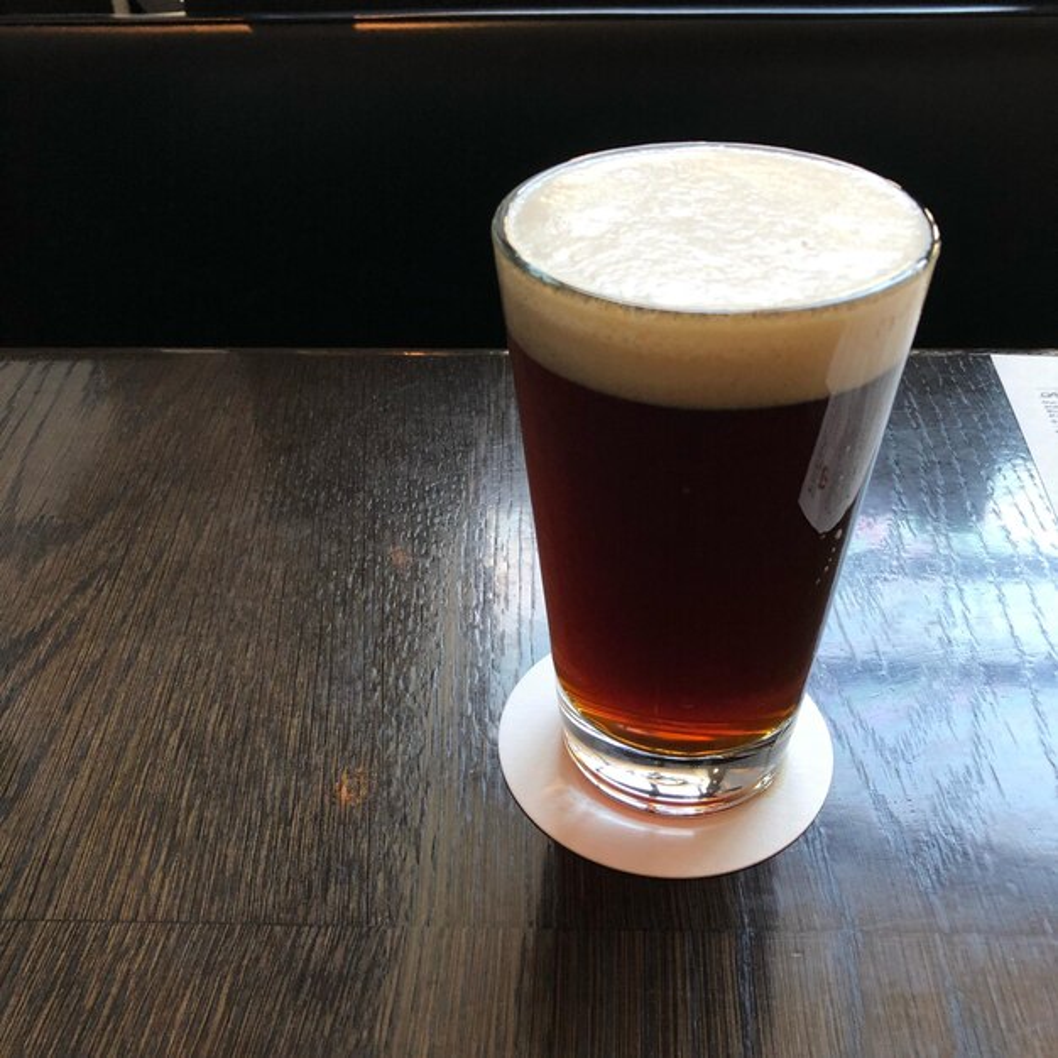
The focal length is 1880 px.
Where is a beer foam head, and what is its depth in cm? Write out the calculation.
Location: (714, 272)
Edges: (497, 262), (927, 279)
Apparent size = sqrt((927 - 497)^2 + (279 - 262)^2) = 430 px
Real size ≈ 9.2 cm
Depth = focal length * real size / apparent size = 1880 * 9.2 / 430 = 40.2 cm
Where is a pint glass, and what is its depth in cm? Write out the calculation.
Location: (702, 438)
Edges: (666, 808), (727, 149)
Apparent size = sqrt((727 - 666)^2 + (808 - 149)^2) = 662 px
Real size ≈ 14.7 cm
Depth = focal length * real size / apparent size = 1880 * 14.7 / 662 = 41.7 cm
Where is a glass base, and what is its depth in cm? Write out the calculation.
Location: (671, 771)
Edges: (570, 754), (771, 781)
Apparent size = sqrt((771 - 570)^2 + (781 - 754)^2) = 203 px
Real size ≈ 5.0 cm
Depth = focal length * real size / apparent size = 1880 * 5.0 / 203 = 46.3 cm
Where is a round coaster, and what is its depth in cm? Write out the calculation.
Location: (644, 828)
Edges: (506, 771), (810, 822)
Apparent size = sqrt((810 - 506)^2 + (822 - 771)^2) = 308 px
Real size ≈ 7.7 cm
Depth = focal length * real size / apparent size = 1880 * 7.7 / 308 = 47.0 cm
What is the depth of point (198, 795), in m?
0.473
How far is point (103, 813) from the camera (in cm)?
46.9
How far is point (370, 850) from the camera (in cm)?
45.7
